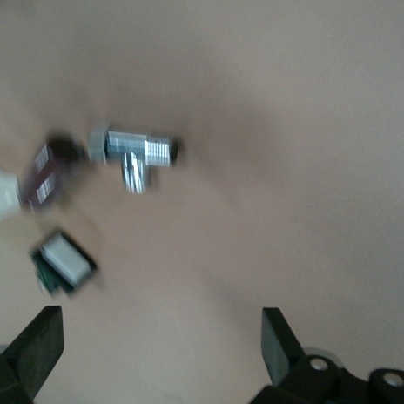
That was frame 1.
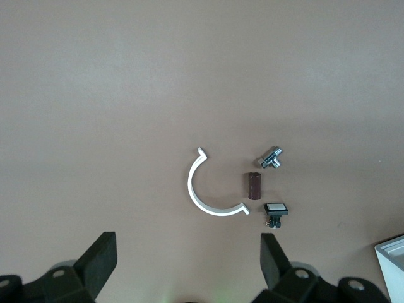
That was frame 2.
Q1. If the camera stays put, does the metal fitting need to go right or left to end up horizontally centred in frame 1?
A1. right

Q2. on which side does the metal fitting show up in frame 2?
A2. right

